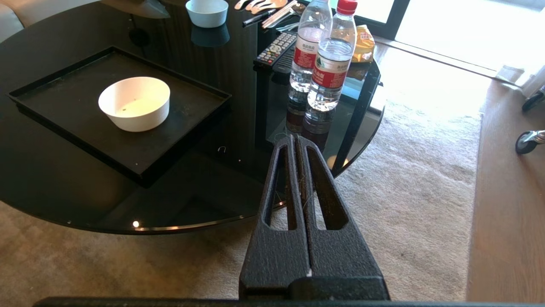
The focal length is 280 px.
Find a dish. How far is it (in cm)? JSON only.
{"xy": [134, 103], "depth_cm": 52.6}
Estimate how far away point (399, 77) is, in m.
1.518
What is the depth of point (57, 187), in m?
0.407
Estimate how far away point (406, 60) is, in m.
1.639
